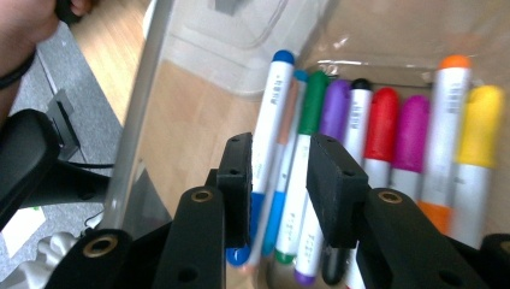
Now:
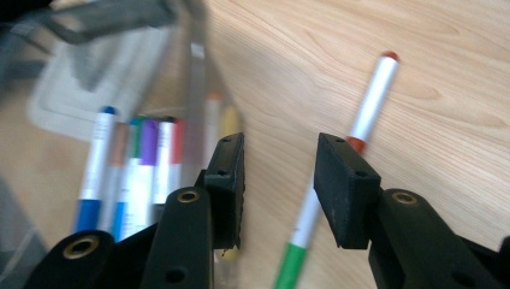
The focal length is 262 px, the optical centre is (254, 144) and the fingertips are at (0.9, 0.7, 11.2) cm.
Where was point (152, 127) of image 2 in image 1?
[343, 95]
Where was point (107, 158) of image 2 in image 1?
[277, 132]
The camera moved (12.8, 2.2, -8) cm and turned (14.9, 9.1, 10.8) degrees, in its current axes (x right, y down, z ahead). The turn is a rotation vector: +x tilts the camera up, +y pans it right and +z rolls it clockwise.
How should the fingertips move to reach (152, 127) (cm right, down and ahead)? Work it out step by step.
Match in image 1: (343, 95)
Lens distortion: small
Without the rotation = (343, 95) rotated by (-14.9, -9.1, -10.8) degrees = (294, 153)
Shift in x = 294 - 152 = 142 px
Pixels from centre = 294 - 254 = 40 px
Depth = (focal length * move right - pixels from centre * move ahead) / shift = (262 * 12.8 - 40 * (-8)) / 142 = (3353.6 - (-320)) / 142 = 3673.6 / 142 = 25.9 cm
Right of the camera = (x - centre x) * depth / focal length = (152 - 254) * 25.9 / 262 = -10.1 cm
Down from the camera = (y - centre y) * depth / focal length = (127 - 144) * 25.9 / 262 = -1.7 cm
Offset = (right, down, depth) - fingertips = (-10.1, -1.7, 25.9) - (0.9, 0.7, 11.2) = (-11.0, -2.4, 14.7) cm
If I closed now, would that point be between the fingertips? no
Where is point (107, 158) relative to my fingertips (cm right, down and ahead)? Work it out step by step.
Match in image 1: (277, 132)
Lens distortion: small
Without the rotation = (277, 132) rotated by (-14.9, -9.1, -10.8) degrees = (239, 200)
Shift in x = 239 - 107 = 132 px
Pixels from centre = 239 - 254 = -15 px
Depth = (focal length * move right - pixels from centre * move ahead) / shift = (262 * 12.8 - (-15) * (-8)) / 132 = (3353.6 - 120) / 132 = 3233.6 / 132 = 24.5 cm
Right of the camera = (x - centre x) * depth / focal length = (107 - 254) * 24.5 / 262 = -13.7 cm
Down from the camera = (y - centre y) * depth / focal length = (158 - 144) * 24.5 / 262 = 1.3 cm
Offset = (right, down, depth) - fingertips = (-13.7, 1.3, 24.5) - (0.9, 0.7, 11.2) = (-14.6, 0.6, 13.3) cm
If I closed now, would that point be between the fingertips? no
